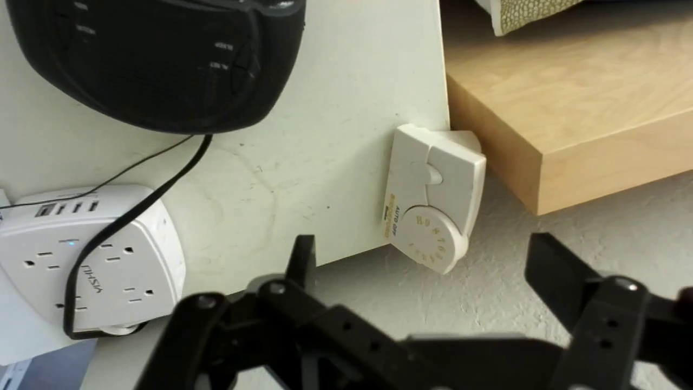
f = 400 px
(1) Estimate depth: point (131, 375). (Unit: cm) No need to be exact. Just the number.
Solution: 39
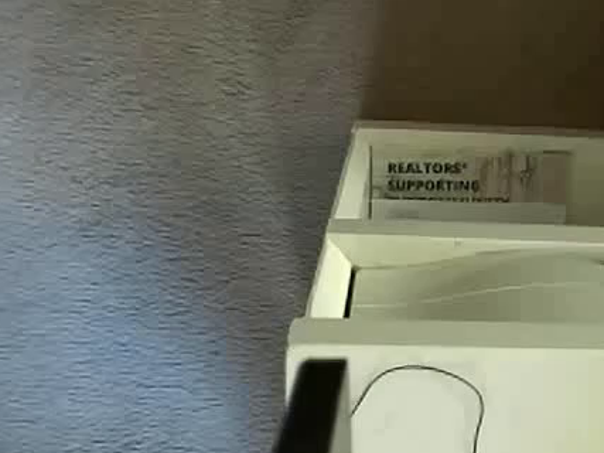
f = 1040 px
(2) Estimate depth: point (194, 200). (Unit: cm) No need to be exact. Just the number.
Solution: 129
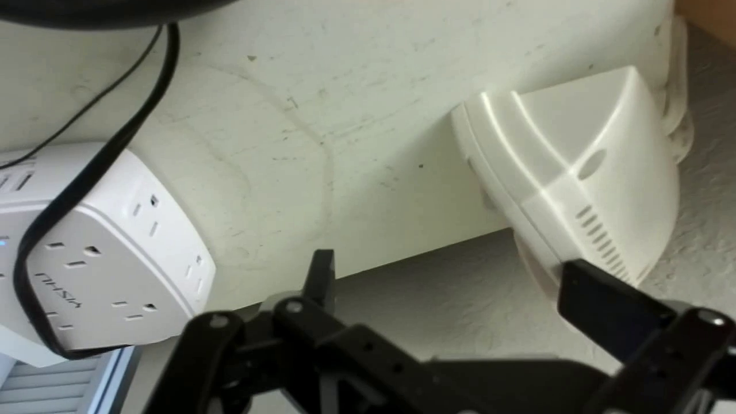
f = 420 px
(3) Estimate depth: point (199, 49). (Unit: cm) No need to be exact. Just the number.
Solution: 16
